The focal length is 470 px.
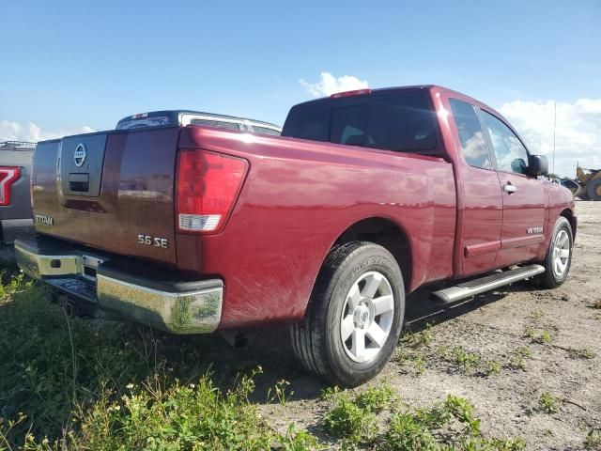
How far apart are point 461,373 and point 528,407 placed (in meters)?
0.49

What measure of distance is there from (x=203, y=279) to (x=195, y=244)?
0.17 meters

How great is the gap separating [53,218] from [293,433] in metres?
2.11

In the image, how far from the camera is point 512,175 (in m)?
4.43

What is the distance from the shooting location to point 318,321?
8.39ft

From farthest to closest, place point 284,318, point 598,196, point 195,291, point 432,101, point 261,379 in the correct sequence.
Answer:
1. point 598,196
2. point 432,101
3. point 261,379
4. point 284,318
5. point 195,291

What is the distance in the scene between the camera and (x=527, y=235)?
465 cm

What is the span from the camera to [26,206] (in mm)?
5059

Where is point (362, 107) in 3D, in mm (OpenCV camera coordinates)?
(546, -1045, 4145)

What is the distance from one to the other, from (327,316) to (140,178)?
122cm

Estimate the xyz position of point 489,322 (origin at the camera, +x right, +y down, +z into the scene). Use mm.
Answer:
(1688, 867, 4168)

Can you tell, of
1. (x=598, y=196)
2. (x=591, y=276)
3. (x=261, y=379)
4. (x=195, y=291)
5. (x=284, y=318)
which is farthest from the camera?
(x=598, y=196)

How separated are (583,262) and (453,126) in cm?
502

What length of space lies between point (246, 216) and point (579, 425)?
204 centimetres

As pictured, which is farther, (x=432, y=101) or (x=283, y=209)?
(x=432, y=101)

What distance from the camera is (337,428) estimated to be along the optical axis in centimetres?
229

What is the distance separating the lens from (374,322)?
9.68 ft

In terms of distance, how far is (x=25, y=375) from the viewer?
8.63 feet

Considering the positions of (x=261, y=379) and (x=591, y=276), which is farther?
(x=591, y=276)

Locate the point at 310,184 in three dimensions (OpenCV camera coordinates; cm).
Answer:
(5, -21, 244)

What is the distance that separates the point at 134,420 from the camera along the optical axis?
6.90 ft

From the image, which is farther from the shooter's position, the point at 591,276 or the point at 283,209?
the point at 591,276

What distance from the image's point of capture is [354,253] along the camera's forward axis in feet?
8.95
